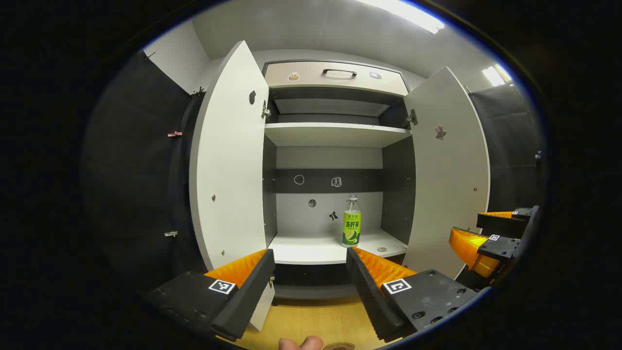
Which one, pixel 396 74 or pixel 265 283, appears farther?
pixel 396 74

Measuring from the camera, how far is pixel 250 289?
0.075 m

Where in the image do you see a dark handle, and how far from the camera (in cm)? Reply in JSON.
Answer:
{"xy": [338, 73], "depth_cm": 41.7}

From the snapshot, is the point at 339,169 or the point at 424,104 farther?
the point at 339,169

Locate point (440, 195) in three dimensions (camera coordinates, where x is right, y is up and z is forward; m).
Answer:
(0.337, -0.052, 0.295)

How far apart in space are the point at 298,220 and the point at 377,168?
18.06 inches

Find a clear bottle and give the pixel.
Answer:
[351,221]

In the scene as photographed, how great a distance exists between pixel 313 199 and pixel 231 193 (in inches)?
18.45

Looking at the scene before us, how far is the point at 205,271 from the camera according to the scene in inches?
28.18

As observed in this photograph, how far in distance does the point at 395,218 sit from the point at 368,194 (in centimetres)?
18.3

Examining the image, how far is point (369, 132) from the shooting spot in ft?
1.537

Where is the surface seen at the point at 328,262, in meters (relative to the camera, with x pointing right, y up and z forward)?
(0.055, -0.291, 0.402)

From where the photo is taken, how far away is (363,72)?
41.7 centimetres

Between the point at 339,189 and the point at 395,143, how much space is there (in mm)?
337

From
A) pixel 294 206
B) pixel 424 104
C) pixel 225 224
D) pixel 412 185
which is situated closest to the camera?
pixel 225 224

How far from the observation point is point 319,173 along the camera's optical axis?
26.66 inches

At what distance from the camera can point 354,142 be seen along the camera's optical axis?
1.986ft

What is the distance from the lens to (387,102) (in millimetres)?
500

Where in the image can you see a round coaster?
(338, 346)

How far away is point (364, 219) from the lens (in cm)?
67.5

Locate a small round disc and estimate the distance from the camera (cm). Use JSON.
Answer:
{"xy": [382, 249], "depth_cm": 44.6}
